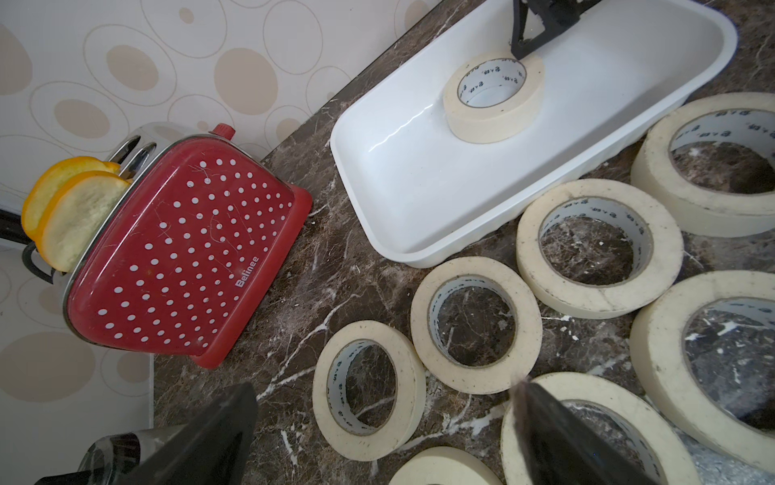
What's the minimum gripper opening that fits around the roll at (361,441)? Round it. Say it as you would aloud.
twelve centimetres
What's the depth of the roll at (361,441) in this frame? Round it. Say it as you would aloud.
twenty-five centimetres
